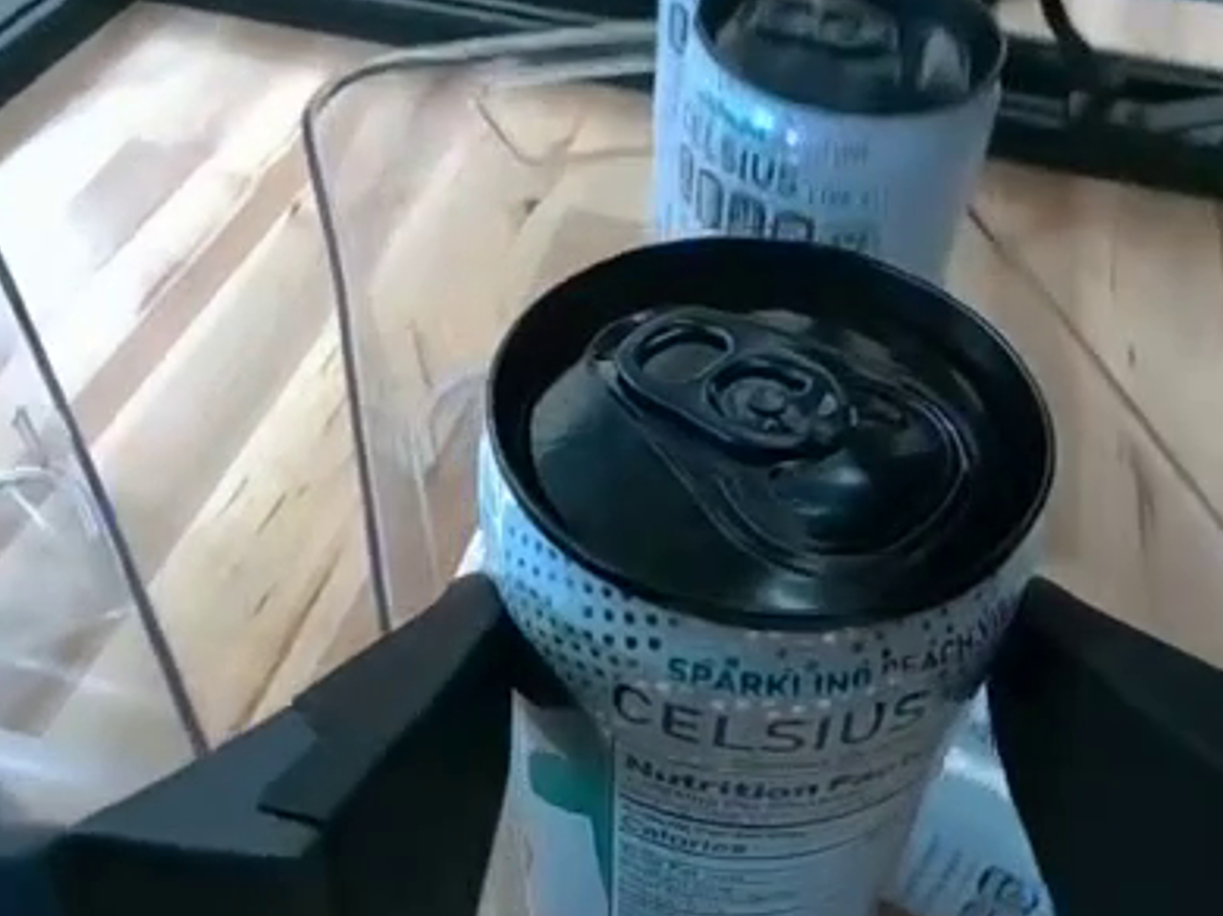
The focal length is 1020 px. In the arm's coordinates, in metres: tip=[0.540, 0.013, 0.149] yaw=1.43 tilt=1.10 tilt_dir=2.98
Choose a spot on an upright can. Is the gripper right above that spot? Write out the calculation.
Upright can: pixel (760, 600)
Spot straight below the gripper: (768, 627)
Offset right in the picture ≈ -0.004 m
Offset up in the picture ≈ -0.014 m (measured parallel to the ground, though from here the point appears above the landing spot)
Picture right, in the arm's axes = (cos(yaw), sin(yaw)) = (cos(1.43), sin(1.43)) = (0.140, 0.990)
Picture up, in the arm's axes = (-sin(yaw), cos(yaw)) = (-0.990, 0.140)
Move = offset right × picture right + offset up × picture up = -0.004 × (0.140, 0.990) + (-0.014) × (-0.990, 0.140) = (0.013, -0.006) m
Target = tip + move = (0.540, 0.013) + (0.013, -0.006) = (0.553, 0.007) m
Length of the move = √(0.013² + (-0.006)²) = 0.014 m
Lined up (within 0.02 m)? 0.014 < 0.02, so yes
